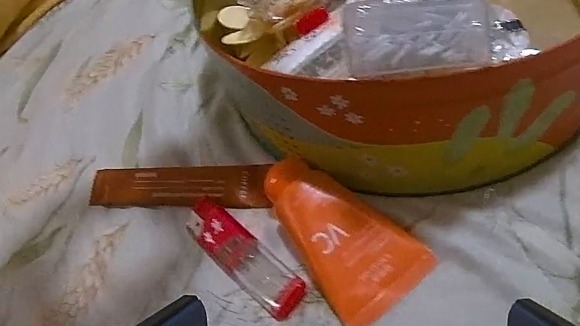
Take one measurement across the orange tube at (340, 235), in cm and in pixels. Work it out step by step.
Real size ≈ 9.4 cm
Edges: (276, 163), (398, 300)
Size in pixels = sqrt((398 - 276)^2 + (300 - 163)^2) = 183 px
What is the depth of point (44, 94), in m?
0.352
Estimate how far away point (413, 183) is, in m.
0.239
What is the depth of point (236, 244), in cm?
23.9
